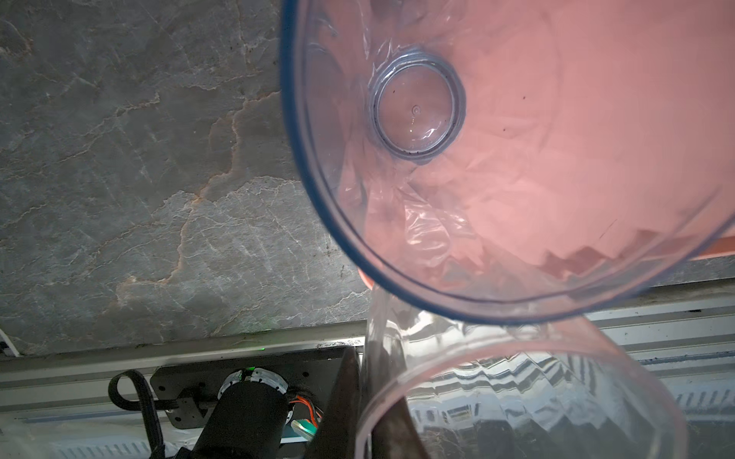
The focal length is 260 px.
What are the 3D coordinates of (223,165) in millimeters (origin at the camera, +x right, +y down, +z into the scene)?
(-104, -36, 187)

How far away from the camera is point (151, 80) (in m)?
0.17

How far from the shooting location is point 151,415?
0.20 metres

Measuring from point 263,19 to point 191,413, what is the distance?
0.33m

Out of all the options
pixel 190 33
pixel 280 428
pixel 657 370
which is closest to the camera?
pixel 190 33

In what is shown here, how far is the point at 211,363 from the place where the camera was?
247 mm

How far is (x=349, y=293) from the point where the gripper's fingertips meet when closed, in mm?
128

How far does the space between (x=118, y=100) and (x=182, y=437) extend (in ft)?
1.01

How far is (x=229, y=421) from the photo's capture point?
0.671 feet

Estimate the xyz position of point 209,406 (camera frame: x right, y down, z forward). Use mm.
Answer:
(-163, 182, 265)

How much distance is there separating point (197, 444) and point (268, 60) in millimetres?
258

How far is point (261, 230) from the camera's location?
0.666 ft

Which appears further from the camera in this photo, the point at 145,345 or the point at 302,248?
the point at 145,345

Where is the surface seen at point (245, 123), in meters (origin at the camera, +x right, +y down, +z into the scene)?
(-0.084, -0.061, 0.178)

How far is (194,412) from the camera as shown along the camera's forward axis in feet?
0.84

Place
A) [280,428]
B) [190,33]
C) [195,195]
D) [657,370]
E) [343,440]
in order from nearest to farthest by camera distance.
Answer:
[343,440] → [190,33] → [195,195] → [280,428] → [657,370]

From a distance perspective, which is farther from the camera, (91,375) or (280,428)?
(91,375)

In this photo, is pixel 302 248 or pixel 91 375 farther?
pixel 91 375

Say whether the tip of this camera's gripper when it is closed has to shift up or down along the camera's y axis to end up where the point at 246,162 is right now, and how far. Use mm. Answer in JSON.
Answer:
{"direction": "up", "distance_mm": 88}

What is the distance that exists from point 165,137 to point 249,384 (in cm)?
20.4

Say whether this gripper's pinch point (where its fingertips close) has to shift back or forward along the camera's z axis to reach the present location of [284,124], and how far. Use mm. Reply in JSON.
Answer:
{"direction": "forward", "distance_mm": 83}

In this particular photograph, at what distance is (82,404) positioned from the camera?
264mm

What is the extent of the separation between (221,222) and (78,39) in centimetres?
13.4

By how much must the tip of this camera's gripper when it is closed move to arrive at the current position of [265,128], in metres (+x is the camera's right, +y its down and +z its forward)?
(-0.070, -0.109, 0.084)

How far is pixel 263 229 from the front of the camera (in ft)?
0.67

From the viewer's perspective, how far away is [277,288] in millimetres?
220
